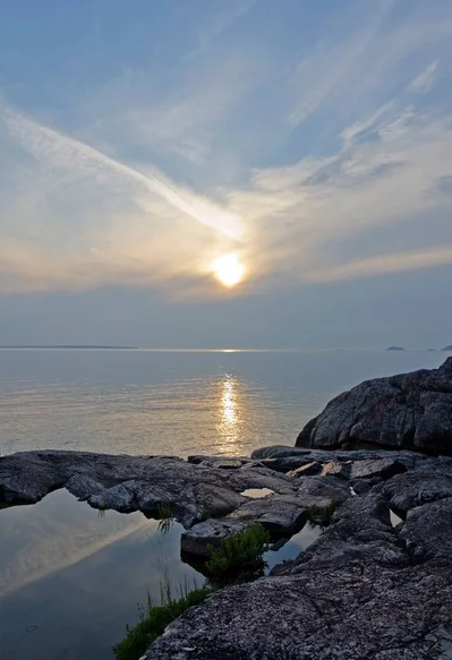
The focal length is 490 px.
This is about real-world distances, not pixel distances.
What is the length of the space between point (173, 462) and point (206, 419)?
31.2m

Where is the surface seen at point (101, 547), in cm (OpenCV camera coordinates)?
(-387, 677, 1526)

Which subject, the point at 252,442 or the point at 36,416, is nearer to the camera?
the point at 252,442

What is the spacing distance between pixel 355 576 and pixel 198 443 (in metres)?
34.8

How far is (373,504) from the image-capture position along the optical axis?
15951mm

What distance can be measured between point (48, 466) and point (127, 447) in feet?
57.8

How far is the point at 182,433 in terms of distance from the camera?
156 feet

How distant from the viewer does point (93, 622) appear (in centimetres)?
1058

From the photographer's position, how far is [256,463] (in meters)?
27.1

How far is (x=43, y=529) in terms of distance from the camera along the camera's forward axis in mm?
16732

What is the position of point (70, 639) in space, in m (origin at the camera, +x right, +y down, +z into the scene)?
(-3.12, 6.24, 9.90)

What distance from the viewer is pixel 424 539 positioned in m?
11.5

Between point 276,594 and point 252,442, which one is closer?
point 276,594

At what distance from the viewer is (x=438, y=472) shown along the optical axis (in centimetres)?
2054

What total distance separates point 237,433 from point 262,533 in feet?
115

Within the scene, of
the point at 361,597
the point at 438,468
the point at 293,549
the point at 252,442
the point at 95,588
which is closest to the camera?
the point at 361,597

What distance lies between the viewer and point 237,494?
64.8 ft

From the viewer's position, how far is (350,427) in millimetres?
34310

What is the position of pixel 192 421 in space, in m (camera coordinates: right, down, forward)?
(-3.80, 10.36, 55.09)

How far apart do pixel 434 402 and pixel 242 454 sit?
49.0 ft

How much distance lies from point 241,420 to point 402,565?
46434 millimetres

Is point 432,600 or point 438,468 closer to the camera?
point 432,600

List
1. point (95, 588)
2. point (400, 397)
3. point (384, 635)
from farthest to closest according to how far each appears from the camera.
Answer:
point (400, 397) → point (95, 588) → point (384, 635)
